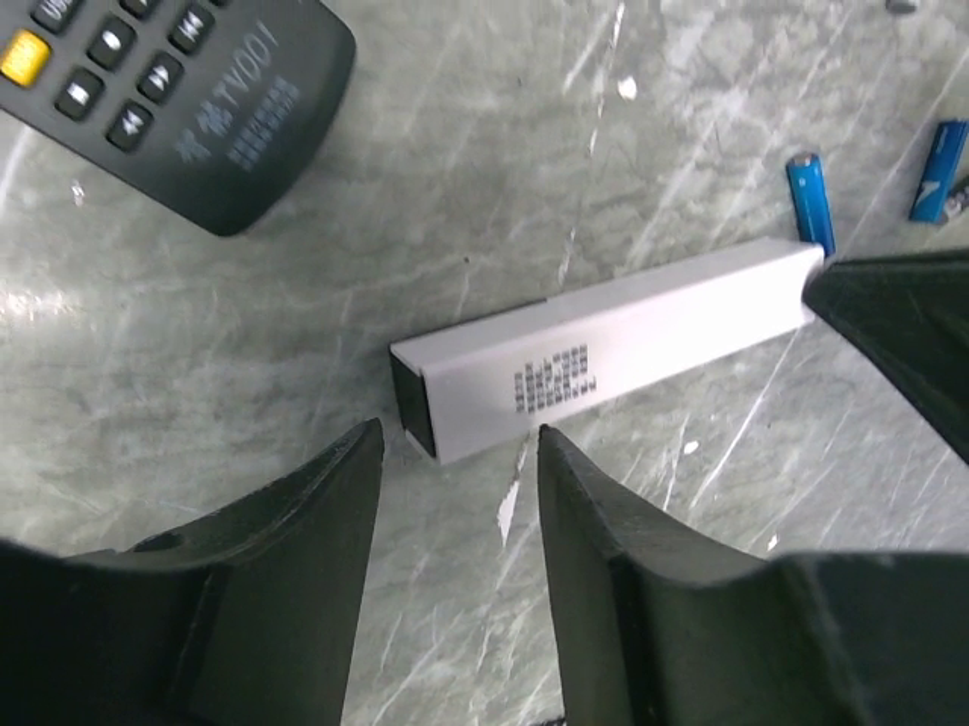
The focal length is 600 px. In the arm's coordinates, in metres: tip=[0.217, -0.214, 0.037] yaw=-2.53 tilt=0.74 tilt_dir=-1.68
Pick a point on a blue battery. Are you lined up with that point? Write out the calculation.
Blue battery: at (806, 174)
Spot straight below the gripper: (452, 431)
Gap right in the picture ≈ 0.149 m
Gap up in the picture ≈ 0.061 m
Picture right, in the arm's axes = (cos(yaw), sin(yaw)) = (cos(-2.53), sin(-2.53)) = (-0.819, -0.574)
Picture up, in the arm's axes = (-sin(yaw), cos(yaw)) = (0.574, -0.819)
Move = gap right × picture right + gap up × picture up = 0.149 × (-0.819, -0.574) + 0.061 × (0.574, -0.819) = (-0.087, -0.135) m
Goal = tip + move = (0.217, -0.214) + (-0.087, -0.135) = (0.130, -0.349) m
Length of the move = √((-0.087)² + (-0.135)²) = 0.161 m
Lined up (within 0.02 m)? 0.161 ≥ 0.02, so no
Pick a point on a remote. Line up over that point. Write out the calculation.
Remote: at (203, 102)
Spot straight below the gripper: (452, 431)
Gap right in the picture ≈ -0.048 m
Gap up in the picture ≈ 0.075 m
Picture right, in the arm's axes = (cos(yaw), sin(yaw)) = (cos(-2.53), sin(-2.53)) = (-0.819, -0.574)
Picture up, in the arm's axes = (-sin(yaw), cos(yaw)) = (0.574, -0.819)
Move = gap right × picture right + gap up × picture up = -0.048 × (-0.819, -0.574) + 0.075 × (0.574, -0.819) = (0.082, -0.034) m
Goal = tip + move = (0.217, -0.214) + (0.082, -0.034) = (0.299, -0.248) m
Length of the move = √(0.082² + (-0.034)²) = 0.089 m
Lined up before the move (within 0.02 m)? 0.089 ≥ 0.02, so no
